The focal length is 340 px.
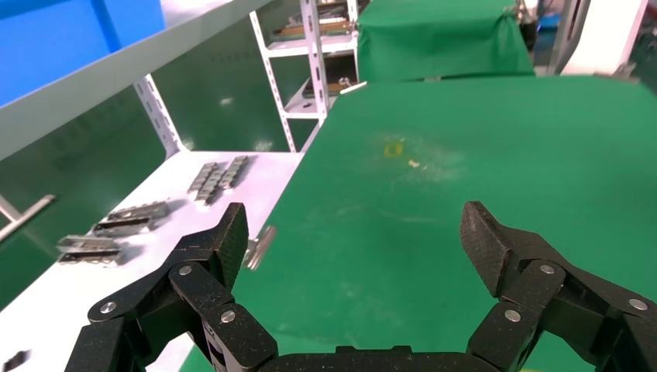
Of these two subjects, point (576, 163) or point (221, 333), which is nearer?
point (221, 333)

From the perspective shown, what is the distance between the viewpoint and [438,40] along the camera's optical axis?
125.1 cm

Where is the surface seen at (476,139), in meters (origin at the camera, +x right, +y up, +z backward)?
(0.246, 0.084, -0.563)

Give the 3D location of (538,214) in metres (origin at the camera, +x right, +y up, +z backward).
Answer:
(0.265, -0.031, -0.425)

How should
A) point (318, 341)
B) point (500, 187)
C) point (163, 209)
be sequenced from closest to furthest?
1. point (318, 341)
2. point (500, 187)
3. point (163, 209)

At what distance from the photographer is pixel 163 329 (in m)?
0.10

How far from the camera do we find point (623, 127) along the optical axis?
0.54m

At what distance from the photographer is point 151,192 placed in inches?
30.87

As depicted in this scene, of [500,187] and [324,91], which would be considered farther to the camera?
[324,91]

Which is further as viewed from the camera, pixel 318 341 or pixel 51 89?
pixel 318 341

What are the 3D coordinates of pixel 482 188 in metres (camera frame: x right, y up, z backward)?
(0.216, 0.002, -0.474)

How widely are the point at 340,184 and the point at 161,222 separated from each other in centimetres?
41.0

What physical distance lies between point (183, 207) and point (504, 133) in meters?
0.64

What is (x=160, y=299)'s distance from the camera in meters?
0.10

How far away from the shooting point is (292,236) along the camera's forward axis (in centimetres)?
45.1

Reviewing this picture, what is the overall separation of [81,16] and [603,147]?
25.68 inches

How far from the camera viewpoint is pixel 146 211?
2.329 ft

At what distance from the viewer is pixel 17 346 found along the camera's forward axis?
51.1cm

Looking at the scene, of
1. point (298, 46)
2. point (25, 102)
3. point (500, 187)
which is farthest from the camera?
point (298, 46)

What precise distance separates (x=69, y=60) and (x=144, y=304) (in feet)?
0.73

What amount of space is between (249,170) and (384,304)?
528 mm

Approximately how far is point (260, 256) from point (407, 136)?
0.33m

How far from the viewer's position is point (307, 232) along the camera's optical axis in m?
0.45
